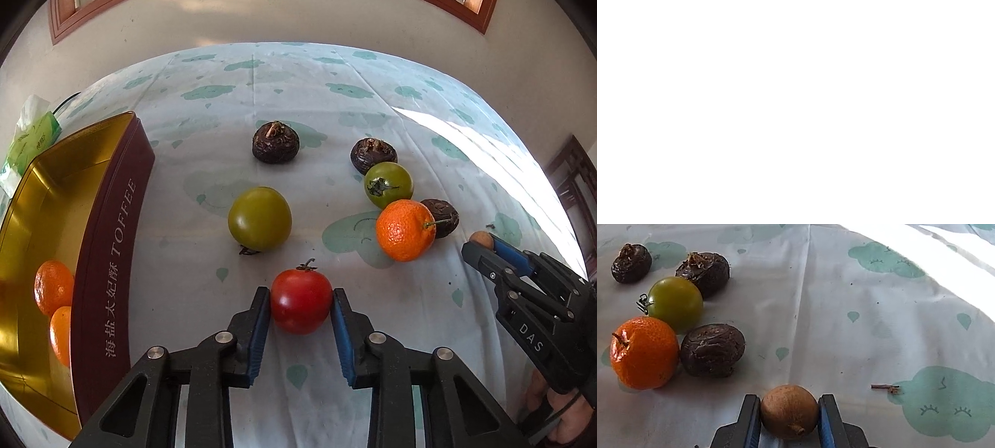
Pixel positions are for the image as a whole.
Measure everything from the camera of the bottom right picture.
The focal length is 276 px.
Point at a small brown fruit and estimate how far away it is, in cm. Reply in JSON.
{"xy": [789, 410], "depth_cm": 10.7}
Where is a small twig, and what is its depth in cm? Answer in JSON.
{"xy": [889, 387], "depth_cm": 13.3}
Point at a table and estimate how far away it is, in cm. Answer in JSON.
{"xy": [924, 307], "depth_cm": 16.7}
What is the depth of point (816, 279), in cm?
19.1
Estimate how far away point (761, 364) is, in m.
0.149
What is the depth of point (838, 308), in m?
0.171
